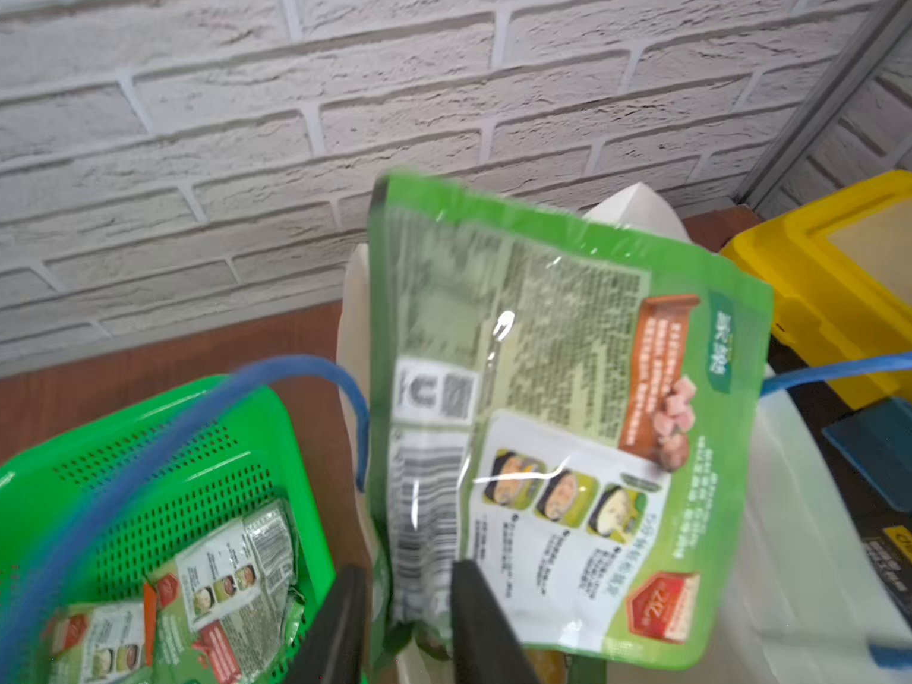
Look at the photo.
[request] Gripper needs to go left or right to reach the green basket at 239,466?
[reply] Looks like left.
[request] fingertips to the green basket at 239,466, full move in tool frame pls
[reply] Shift 17.9 cm to the left, 20.4 cm down and 25.6 cm forward.
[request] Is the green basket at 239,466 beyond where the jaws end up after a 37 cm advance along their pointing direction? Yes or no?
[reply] no
